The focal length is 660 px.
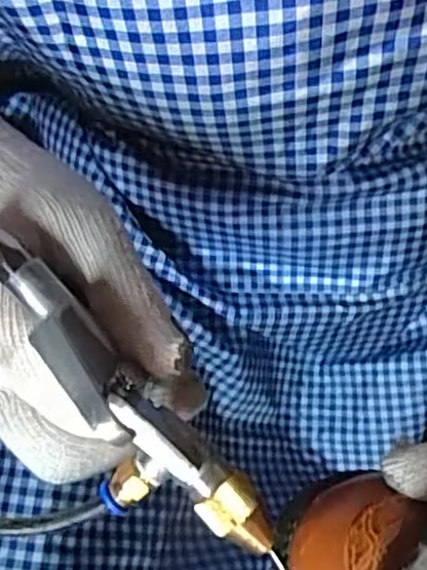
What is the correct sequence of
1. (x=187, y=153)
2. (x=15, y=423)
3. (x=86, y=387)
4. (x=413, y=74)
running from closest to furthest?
(x=86, y=387) < (x=15, y=423) < (x=413, y=74) < (x=187, y=153)

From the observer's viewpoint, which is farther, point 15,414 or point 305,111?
point 305,111

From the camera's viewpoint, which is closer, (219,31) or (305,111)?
(219,31)

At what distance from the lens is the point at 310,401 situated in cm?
53.9

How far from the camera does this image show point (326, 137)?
28.4 centimetres

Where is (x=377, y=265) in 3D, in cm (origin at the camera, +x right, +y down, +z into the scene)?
(10.8, -1.3, 43.7)

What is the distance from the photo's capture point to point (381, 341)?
19.51 inches

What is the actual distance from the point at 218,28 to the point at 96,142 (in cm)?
20.7

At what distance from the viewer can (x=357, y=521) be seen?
0.186 m

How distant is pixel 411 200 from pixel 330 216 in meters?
0.050

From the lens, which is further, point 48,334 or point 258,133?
point 258,133

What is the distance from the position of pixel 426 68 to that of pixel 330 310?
0.717 ft

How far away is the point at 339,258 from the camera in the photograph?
433 mm

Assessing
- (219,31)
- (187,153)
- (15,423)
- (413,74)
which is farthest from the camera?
(187,153)

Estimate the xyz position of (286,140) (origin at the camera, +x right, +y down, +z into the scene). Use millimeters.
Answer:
(32, -62, 285)

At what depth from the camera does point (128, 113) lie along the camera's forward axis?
11.14 inches

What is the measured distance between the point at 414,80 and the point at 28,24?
5.83 inches

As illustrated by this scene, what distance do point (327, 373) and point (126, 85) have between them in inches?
13.27

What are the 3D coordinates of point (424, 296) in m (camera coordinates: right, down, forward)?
(0.147, 0.008, 0.465)

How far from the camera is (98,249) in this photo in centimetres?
21.3

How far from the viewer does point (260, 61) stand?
23.9 cm

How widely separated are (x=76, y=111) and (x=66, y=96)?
0.019m

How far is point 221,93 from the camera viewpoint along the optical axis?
0.252 meters
